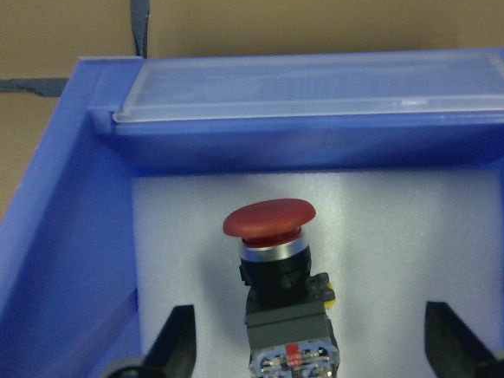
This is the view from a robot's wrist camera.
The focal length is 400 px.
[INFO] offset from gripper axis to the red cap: 1.5 centimeters left / 3.7 centimeters up
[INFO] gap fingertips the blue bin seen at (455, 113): 9.6 centimeters
